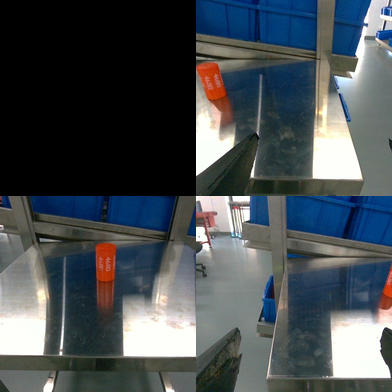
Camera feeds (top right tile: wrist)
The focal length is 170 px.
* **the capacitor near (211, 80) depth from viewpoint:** 39.4 centimetres
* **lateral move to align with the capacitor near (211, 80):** left by 24.4 centimetres
